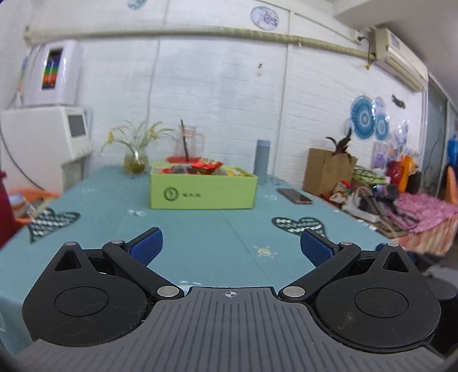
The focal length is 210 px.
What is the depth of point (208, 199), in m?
0.552
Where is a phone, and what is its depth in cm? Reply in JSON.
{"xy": [294, 197], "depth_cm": 75.0}
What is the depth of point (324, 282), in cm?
6.5
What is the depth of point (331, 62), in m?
1.106
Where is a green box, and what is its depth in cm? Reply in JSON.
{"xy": [172, 191], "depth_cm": 51.6}
